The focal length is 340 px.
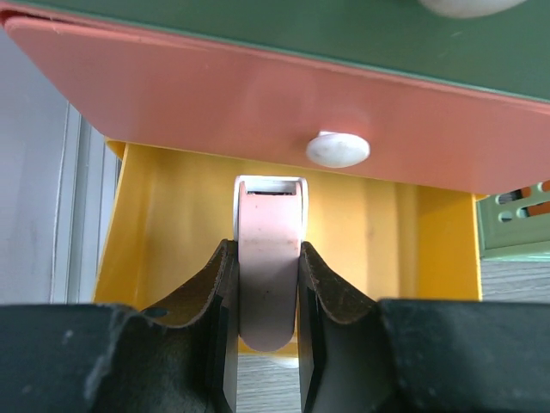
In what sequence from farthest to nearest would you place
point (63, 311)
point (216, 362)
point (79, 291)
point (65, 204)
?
point (65, 204)
point (79, 291)
point (216, 362)
point (63, 311)

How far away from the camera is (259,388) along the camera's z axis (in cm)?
20.0

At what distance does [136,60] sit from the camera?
8.5 cm

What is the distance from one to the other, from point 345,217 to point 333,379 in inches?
6.98

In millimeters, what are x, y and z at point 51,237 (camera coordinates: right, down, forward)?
(-150, 19, 225)

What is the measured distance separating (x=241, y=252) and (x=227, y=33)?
70 mm

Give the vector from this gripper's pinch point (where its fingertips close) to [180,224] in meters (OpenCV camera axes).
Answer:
(-0.058, -0.008, 0.066)

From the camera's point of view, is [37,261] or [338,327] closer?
[338,327]

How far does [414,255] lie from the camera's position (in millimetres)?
226

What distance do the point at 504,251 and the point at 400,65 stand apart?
0.190 m

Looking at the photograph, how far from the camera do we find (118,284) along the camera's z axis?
0.168 meters

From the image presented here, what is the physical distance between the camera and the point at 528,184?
0.463 ft

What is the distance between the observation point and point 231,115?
0.110 meters

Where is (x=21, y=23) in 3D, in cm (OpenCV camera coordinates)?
(-5.8, -4.2, 7.6)

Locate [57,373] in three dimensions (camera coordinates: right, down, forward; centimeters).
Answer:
(-2.0, 1.5, 3.0)

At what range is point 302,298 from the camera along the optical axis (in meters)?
0.104

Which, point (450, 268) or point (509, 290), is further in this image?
point (509, 290)

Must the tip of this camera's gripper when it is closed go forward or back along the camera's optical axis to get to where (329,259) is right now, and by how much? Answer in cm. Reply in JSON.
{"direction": "forward", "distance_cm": 7.4}

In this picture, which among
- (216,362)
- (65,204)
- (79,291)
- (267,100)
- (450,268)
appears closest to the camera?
(216,362)

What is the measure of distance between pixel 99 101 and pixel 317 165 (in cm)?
8.6

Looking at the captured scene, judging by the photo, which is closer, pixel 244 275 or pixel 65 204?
pixel 244 275

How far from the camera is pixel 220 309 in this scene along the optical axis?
3.17 inches

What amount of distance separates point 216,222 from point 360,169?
11.0 cm

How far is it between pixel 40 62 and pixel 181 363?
0.087m

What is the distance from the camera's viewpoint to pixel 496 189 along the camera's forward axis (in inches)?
6.01

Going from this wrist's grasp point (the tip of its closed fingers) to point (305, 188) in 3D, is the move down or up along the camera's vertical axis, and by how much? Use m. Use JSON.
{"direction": "up", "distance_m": 0.026}

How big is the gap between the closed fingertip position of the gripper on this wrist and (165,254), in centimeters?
8.9
